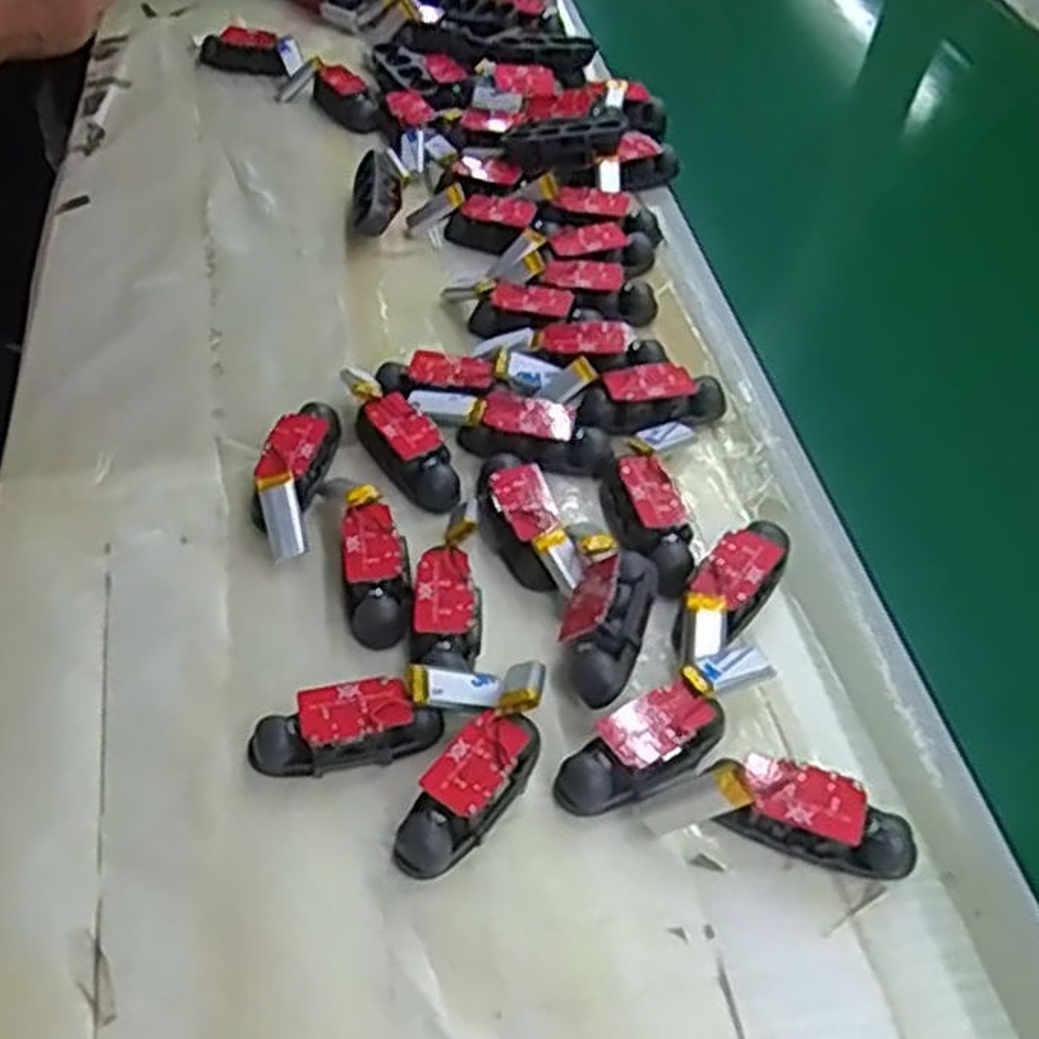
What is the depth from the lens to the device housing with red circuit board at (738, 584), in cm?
37.6
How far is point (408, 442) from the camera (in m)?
0.421
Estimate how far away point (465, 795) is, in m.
0.317
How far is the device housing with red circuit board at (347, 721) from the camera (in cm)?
34.1
